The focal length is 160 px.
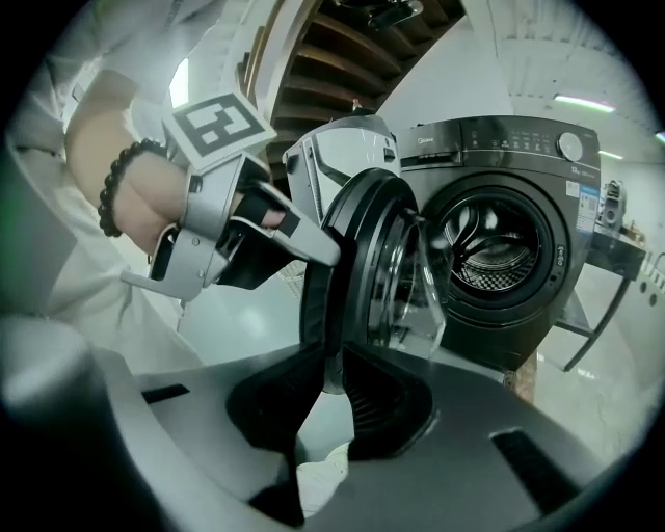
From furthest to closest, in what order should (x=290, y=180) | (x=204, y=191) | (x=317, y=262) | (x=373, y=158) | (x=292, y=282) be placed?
(x=290, y=180), (x=373, y=158), (x=292, y=282), (x=317, y=262), (x=204, y=191)

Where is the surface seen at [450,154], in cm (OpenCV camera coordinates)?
(31.4, -29.9, 31.2)

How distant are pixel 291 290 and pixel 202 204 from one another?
60.1cm

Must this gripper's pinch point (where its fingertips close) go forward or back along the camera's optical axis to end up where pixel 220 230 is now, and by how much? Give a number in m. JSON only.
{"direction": "back", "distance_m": 0.019}

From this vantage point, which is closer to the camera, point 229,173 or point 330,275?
point 229,173

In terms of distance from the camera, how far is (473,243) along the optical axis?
687mm

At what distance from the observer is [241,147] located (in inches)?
3.07

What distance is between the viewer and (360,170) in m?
0.686

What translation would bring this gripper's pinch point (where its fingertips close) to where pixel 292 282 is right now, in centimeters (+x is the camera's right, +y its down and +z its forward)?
(-15.7, 1.4, 50.4)

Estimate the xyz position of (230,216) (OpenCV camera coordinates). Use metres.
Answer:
(-0.071, -0.033, 0.094)

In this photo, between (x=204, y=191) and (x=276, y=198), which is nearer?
(x=204, y=191)

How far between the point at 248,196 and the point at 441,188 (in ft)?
1.637

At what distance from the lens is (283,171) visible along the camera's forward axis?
1.732 meters

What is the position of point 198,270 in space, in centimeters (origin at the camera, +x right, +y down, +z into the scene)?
(-9.6, 0.4, 9.2)

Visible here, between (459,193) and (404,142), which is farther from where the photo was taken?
(404,142)

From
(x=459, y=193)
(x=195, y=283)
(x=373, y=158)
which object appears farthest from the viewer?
(x=373, y=158)

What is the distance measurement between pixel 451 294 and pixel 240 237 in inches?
26.41

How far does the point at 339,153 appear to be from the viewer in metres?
0.682

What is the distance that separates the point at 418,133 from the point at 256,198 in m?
0.516

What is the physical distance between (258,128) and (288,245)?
9.1 cm

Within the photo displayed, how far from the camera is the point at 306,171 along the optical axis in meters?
0.838

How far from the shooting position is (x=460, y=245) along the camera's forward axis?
0.750 m

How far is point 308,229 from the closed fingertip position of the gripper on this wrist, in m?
0.086

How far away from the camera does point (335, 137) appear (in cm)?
65.1

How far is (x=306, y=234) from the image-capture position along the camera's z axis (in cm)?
12.7

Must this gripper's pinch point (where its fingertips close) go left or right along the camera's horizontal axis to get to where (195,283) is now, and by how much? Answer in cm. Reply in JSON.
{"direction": "left", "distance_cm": 9.4}
